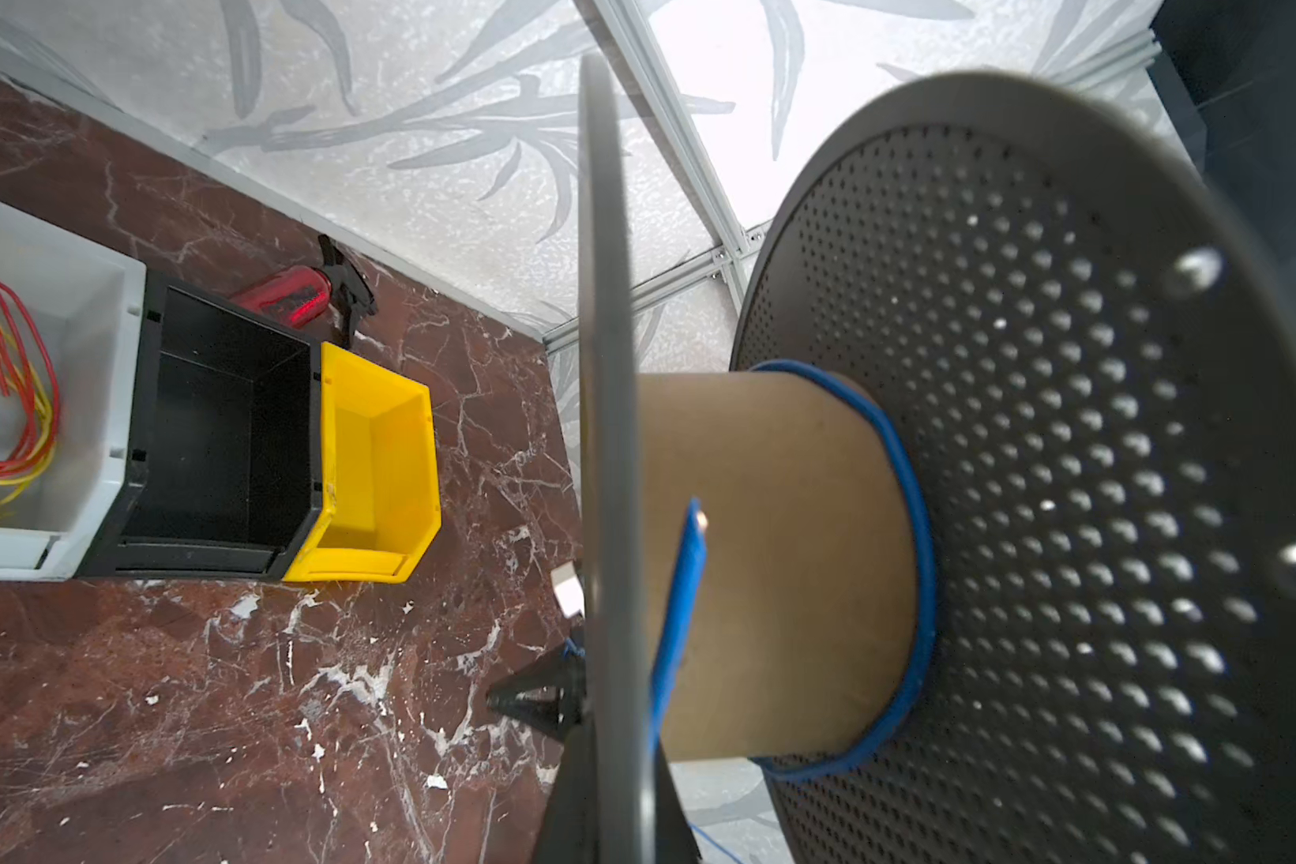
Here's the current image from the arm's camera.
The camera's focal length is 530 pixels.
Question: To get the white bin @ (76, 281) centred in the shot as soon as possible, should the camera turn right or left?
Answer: left

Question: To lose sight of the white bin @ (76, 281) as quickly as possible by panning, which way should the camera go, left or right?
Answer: right

